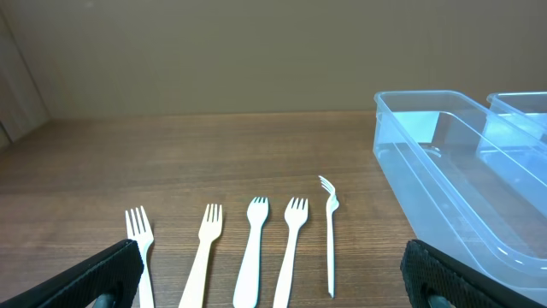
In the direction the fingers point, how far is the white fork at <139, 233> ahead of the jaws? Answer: The white fork at <139, 233> is 18.3 centimetres ahead.
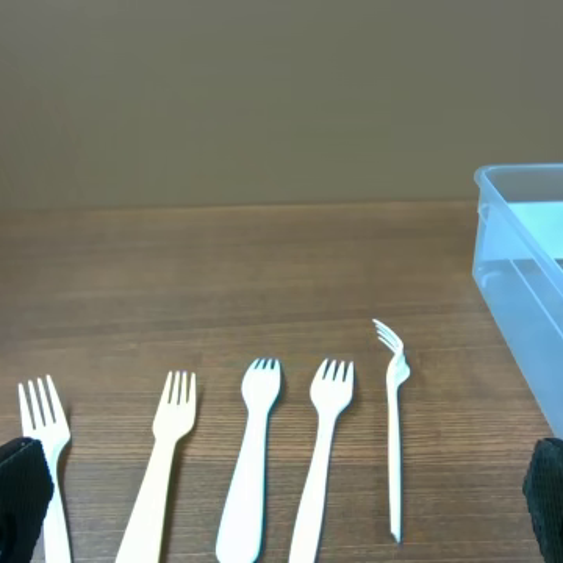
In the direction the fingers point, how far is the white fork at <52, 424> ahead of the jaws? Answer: The white fork at <52, 424> is 18.4 centimetres ahead.
